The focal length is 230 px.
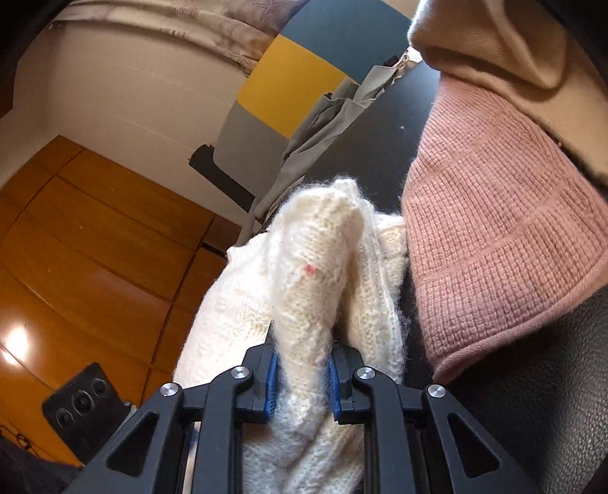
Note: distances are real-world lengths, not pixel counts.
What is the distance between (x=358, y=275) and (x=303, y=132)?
0.841 m

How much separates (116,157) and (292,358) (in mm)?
2057

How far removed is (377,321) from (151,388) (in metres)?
1.261

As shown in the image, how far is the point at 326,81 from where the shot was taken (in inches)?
26.78

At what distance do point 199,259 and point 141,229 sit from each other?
0.460 metres

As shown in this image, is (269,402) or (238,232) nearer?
(269,402)

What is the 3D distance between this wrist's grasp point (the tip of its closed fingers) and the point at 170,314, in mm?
1261

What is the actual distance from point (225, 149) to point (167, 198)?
0.724 m

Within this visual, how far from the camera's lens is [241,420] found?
6.5 centimetres

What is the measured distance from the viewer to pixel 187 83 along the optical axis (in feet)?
2.972

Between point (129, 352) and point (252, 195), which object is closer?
point (129, 352)

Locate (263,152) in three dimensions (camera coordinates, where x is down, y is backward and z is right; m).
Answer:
(-0.530, -0.990, -0.185)

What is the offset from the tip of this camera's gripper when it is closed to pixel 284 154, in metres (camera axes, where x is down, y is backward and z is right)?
(-0.504, -0.771, -0.081)

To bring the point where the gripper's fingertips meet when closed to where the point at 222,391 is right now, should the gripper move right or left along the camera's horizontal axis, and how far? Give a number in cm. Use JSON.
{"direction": "left", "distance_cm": 2.8}

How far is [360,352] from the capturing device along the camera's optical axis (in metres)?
0.093

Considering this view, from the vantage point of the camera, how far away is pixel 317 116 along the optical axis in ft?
2.333

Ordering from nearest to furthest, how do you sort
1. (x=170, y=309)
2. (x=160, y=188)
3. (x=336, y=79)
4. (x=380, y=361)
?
(x=380, y=361) → (x=336, y=79) → (x=170, y=309) → (x=160, y=188)

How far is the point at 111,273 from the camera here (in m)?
1.009

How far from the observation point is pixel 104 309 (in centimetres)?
90.1

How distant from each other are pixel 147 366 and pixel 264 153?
1.213 metres

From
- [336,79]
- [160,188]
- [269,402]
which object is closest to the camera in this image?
[269,402]

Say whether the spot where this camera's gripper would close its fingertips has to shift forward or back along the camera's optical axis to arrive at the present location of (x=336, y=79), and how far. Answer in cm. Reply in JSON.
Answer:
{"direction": "forward", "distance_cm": 53.3}

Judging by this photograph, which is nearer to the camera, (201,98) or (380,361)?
(380,361)

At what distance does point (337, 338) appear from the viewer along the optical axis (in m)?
0.100

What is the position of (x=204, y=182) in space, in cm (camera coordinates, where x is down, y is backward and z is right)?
(-59.5, -147.1, -69.8)

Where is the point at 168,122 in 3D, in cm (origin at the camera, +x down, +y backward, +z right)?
(-92.3, -110.2, -86.3)

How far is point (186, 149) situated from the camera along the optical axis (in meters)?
1.268
